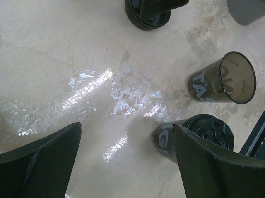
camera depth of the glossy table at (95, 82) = 26 cm
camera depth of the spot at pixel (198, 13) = 38 cm
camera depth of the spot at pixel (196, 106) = 34 cm
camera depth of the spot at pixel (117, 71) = 28 cm
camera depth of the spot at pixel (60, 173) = 11 cm
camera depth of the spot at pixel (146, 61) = 31 cm
